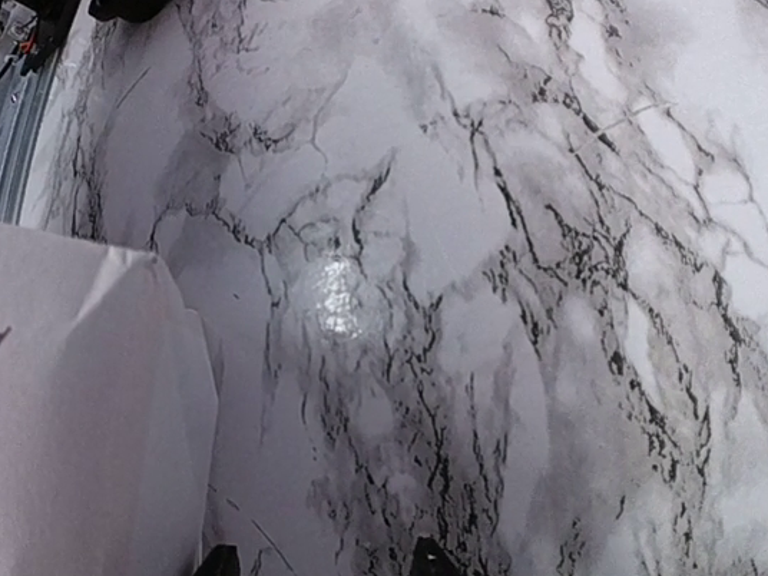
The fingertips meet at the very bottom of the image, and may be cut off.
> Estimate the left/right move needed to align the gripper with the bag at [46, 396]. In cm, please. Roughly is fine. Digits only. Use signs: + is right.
-4
